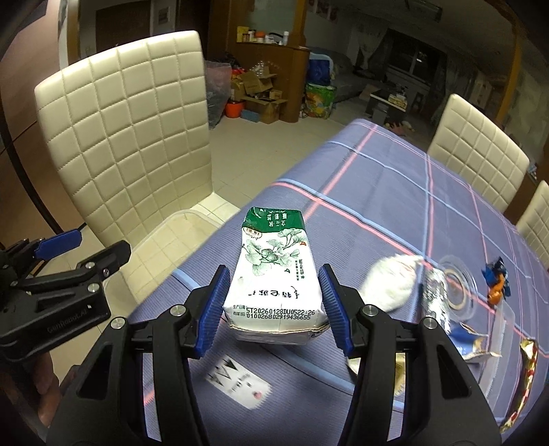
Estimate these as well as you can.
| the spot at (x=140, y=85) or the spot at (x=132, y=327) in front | the spot at (x=132, y=327) |
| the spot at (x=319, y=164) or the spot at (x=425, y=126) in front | the spot at (x=319, y=164) |
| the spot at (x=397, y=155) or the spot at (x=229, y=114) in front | the spot at (x=397, y=155) |
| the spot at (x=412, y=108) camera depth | 4.114 m |
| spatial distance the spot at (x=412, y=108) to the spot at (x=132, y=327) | 6.249 m |
